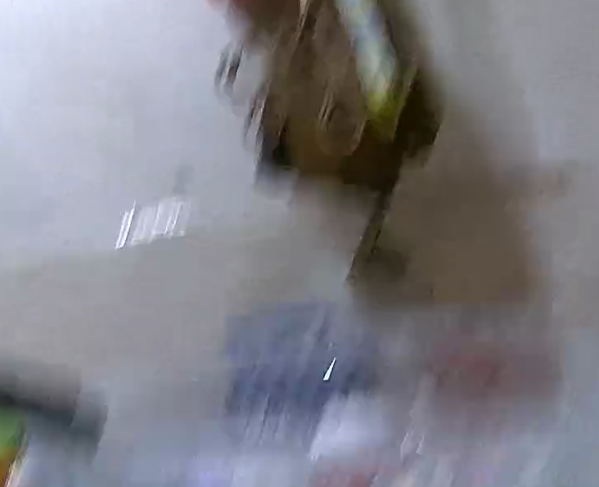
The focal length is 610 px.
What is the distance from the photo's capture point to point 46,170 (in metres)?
1.093

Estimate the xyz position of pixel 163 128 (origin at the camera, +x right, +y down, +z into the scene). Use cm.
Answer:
(-24.4, -21.6, 108.4)

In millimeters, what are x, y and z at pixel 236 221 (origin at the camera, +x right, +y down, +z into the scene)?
(-112, -40, 1085)

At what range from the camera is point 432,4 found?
106.2 cm

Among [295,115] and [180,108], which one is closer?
[295,115]

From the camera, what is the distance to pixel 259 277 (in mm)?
1085

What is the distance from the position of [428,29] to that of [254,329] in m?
0.639

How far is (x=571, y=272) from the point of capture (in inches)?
42.00

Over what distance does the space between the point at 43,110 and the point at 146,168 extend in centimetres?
24.6

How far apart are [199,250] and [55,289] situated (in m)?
0.293

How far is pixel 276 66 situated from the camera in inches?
34.56

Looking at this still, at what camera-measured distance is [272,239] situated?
1.083 meters

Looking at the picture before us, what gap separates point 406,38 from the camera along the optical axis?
1064 mm

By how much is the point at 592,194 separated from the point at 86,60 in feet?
3.207

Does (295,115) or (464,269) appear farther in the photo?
(464,269)

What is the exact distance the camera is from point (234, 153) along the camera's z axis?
108.1 centimetres

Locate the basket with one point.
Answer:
(373, 430)
